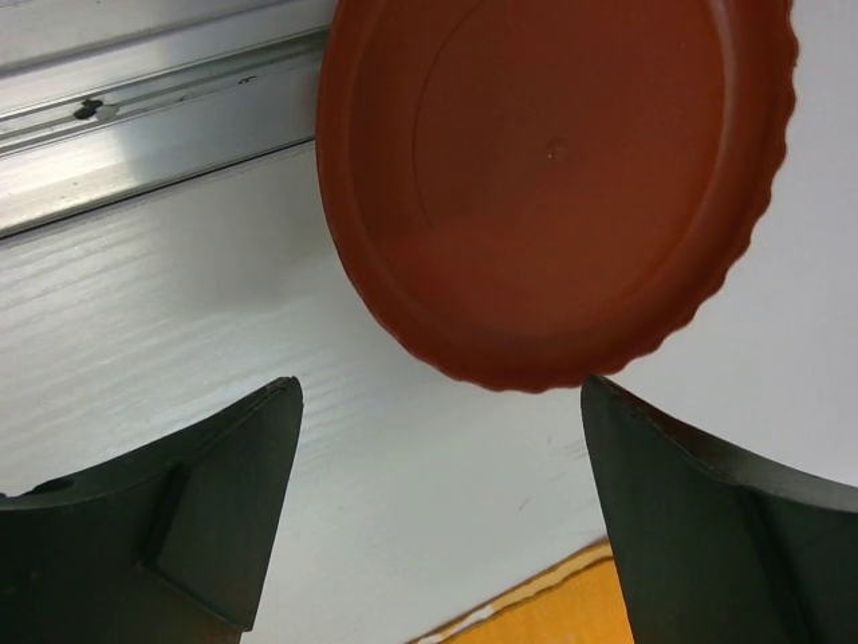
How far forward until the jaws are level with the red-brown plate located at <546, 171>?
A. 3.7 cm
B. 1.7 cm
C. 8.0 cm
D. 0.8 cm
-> C. 8.0 cm
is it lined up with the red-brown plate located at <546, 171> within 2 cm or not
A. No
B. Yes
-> A. No
